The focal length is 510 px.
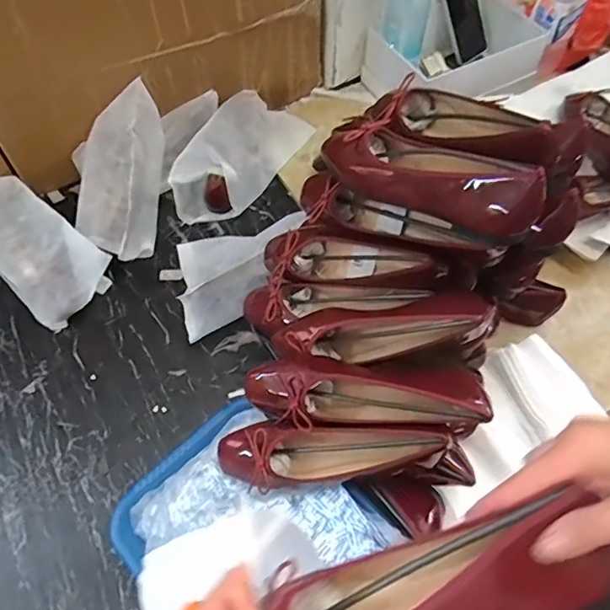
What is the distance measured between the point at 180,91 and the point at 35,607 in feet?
2.69

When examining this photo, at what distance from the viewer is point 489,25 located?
1056 mm

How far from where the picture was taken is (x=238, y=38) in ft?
2.95

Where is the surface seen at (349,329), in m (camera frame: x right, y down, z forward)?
(0.052, 0.028, 0.594)

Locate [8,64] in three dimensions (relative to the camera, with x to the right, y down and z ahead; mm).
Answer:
(-489, -396, 839)

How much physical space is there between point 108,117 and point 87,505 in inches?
23.25

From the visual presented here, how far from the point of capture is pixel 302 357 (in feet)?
1.90

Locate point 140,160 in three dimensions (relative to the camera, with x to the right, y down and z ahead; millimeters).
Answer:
(-279, -245, 865)

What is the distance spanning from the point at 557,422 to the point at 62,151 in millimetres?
972

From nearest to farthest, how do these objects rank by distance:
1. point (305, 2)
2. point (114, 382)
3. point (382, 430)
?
1. point (382, 430)
2. point (114, 382)
3. point (305, 2)

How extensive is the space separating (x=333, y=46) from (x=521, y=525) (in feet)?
3.04

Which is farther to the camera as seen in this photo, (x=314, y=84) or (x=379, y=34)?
(x=314, y=84)

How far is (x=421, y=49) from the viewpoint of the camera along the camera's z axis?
39.10 inches

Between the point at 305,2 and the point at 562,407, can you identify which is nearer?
the point at 562,407

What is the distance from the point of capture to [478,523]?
31.5 cm

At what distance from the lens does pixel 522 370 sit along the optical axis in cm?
71.0

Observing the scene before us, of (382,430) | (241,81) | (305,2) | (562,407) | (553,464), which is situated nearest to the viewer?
(553,464)

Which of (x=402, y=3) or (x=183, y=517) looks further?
(x=402, y=3)

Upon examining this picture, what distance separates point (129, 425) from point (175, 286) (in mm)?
246

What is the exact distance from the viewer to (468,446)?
680mm

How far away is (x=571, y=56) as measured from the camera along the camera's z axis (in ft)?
3.29

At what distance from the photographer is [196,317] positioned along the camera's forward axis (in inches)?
30.39

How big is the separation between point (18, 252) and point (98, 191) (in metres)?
0.16
